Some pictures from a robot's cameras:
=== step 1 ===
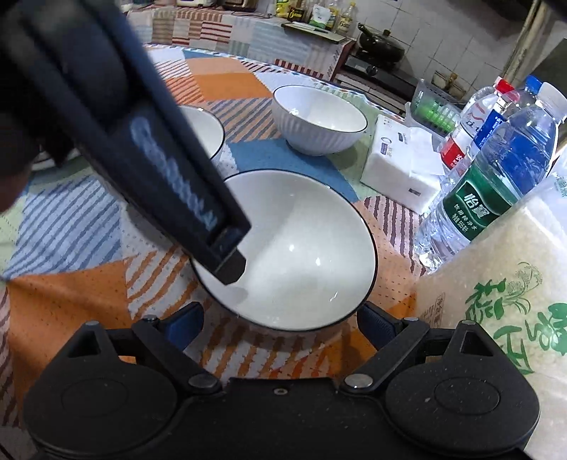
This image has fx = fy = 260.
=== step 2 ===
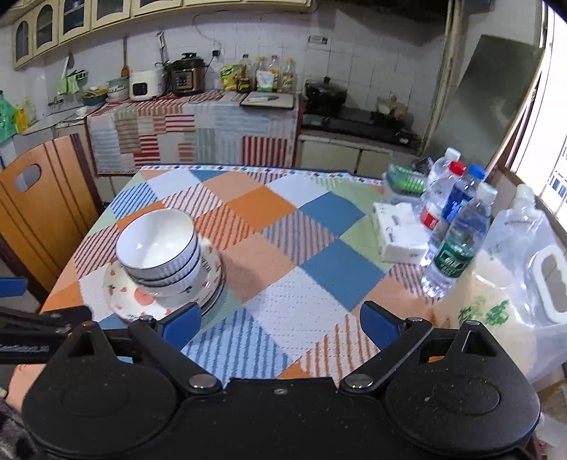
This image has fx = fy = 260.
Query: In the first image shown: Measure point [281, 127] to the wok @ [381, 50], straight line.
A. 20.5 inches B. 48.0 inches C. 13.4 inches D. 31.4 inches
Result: B. 48.0 inches
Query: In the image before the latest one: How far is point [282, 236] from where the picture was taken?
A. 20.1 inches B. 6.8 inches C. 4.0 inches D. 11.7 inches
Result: B. 6.8 inches
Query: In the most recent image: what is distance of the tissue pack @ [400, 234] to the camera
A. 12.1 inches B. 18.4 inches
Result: B. 18.4 inches
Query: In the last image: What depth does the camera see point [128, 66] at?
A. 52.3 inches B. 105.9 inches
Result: A. 52.3 inches
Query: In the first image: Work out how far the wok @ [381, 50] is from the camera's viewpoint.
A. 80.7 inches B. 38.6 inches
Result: B. 38.6 inches
